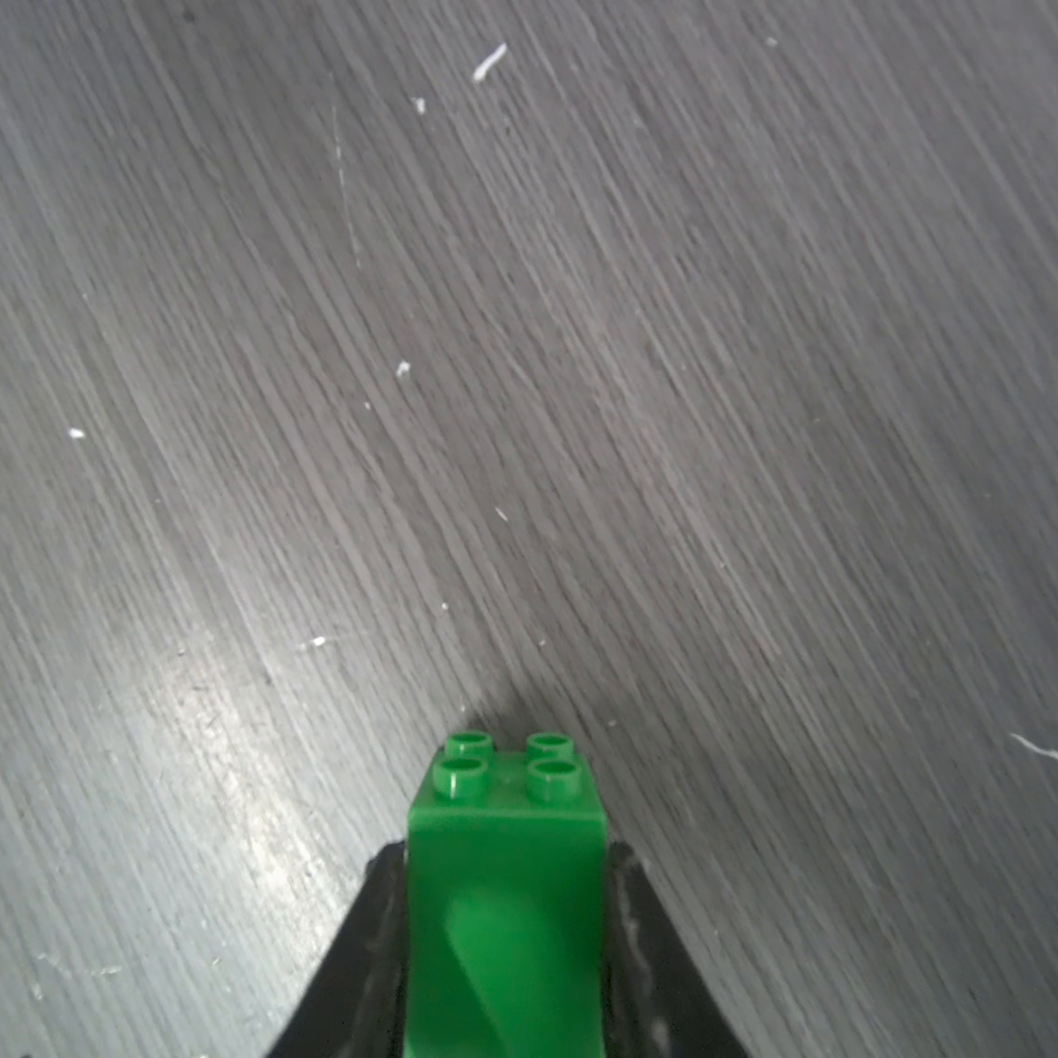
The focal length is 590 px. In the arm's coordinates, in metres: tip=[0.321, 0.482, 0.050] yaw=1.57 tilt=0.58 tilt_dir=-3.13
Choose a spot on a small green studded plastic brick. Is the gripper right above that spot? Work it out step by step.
Small green studded plastic brick: pixel (503, 821)
Spot straight below the gripper: (518, 871)
Error right in the image ~ -0.002 m
Error up in the image ~ 0.010 m
Image right, in the arm's axes = (cos(yaw), sin(yaw)) = (cos(1.57), sin(1.57)) = (0.001, 1.000)
Image up, in the arm's axes = (-sin(yaw), cos(yaw)) = (-1.000, 0.001)
Move = error right * image right + error up * image up = -0.002 * (0.001, 1.000) + 0.010 * (-1.000, 0.001) = (-0.010, -0.002) m
Target = tip + move = (0.321, 0.482) + (-0.010, -0.002) = (0.311, 0.480) m
Distance to move = sqrt((-0.010)**2 + (-0.002)**2) = 0.010 m
Lined up (within 0.02 m)? 0.010 < 0.02, so yes
